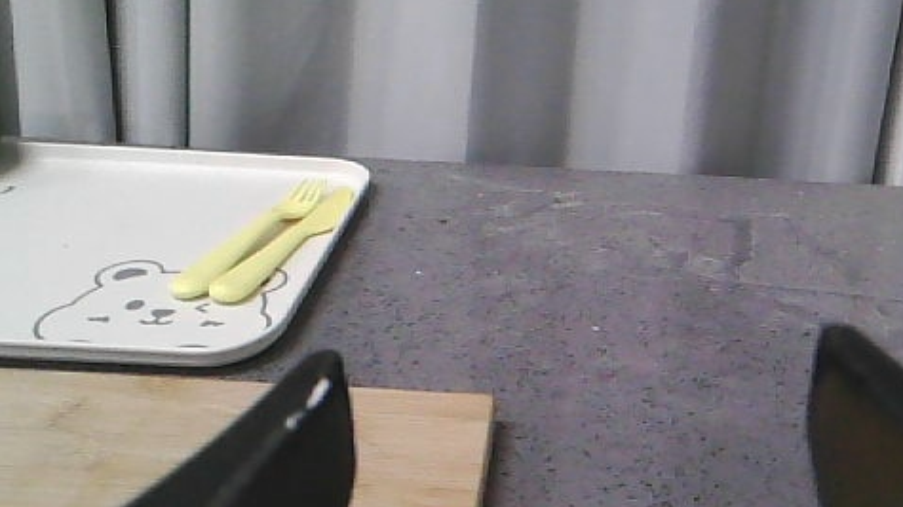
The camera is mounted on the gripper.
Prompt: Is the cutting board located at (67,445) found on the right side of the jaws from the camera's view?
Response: no

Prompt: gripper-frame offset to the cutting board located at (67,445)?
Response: left 201 mm, down 166 mm and forward 207 mm

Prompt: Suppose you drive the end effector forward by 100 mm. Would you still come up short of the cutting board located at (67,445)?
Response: yes

